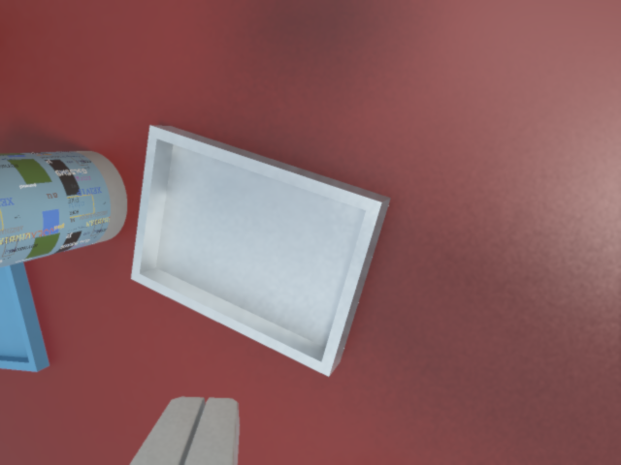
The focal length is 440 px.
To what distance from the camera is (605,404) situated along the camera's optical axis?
0.215 m

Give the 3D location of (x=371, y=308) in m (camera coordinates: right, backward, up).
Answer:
(0.036, -0.256, -0.045)

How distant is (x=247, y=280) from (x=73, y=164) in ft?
0.460

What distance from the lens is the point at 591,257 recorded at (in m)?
0.205

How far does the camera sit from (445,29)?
0.211m

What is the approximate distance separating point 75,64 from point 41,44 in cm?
3.7

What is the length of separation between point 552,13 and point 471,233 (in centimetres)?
10.6

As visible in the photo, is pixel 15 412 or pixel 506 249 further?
pixel 15 412

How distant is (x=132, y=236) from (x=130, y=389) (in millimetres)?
132

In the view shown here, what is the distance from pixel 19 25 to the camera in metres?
0.328

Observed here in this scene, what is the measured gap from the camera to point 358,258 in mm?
233

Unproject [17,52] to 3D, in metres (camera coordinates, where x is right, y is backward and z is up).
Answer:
(-0.224, -0.335, 0.138)

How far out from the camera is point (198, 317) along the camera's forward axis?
312 mm

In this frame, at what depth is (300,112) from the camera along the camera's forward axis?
25.0cm

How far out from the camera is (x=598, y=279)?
0.205 m

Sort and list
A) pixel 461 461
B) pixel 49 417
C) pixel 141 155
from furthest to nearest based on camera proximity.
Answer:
1. pixel 49 417
2. pixel 141 155
3. pixel 461 461

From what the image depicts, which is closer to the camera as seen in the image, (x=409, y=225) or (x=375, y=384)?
(x=409, y=225)

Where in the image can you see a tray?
(255,243)
